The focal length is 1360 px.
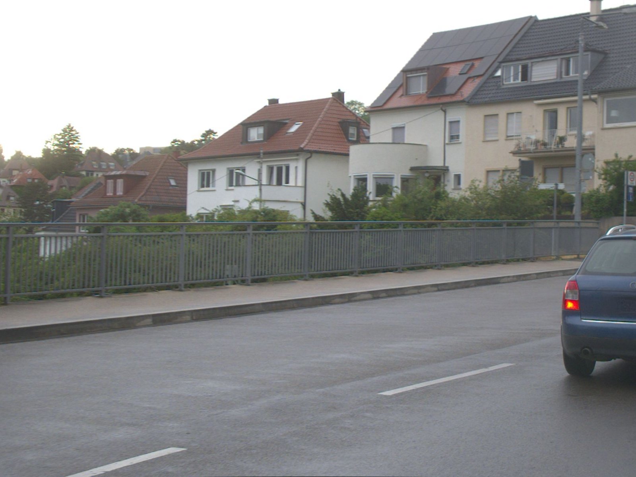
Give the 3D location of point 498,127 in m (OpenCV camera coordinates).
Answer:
(9.60, -5.89, 72.44)

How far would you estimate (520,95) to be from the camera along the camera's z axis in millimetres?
70871

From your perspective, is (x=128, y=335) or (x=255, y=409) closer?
(x=255, y=409)

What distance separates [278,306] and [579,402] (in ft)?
35.1

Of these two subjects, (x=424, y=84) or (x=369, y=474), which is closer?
(x=369, y=474)

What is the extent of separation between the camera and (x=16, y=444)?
29.5 feet

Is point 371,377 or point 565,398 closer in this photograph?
point 565,398

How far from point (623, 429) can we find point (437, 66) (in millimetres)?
68259

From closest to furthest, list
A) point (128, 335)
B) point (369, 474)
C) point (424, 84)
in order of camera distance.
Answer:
point (369, 474) → point (128, 335) → point (424, 84)

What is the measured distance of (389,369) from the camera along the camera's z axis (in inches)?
527

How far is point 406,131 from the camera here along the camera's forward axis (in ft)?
258

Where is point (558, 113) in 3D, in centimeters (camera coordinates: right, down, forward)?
(1222, -633, 6929)

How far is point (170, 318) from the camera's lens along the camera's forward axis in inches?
768

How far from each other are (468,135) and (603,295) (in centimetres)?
6323

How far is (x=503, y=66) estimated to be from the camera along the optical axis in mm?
74490

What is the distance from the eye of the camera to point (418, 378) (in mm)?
12540

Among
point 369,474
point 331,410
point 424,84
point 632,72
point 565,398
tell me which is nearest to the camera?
point 369,474

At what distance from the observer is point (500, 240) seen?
37087 mm

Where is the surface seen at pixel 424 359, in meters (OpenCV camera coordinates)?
(1.11, 1.25, 14.19)

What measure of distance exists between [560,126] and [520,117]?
2.60m

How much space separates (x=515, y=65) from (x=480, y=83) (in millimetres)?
2566

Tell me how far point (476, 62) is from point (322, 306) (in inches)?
2222

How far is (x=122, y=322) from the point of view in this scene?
18.4 metres
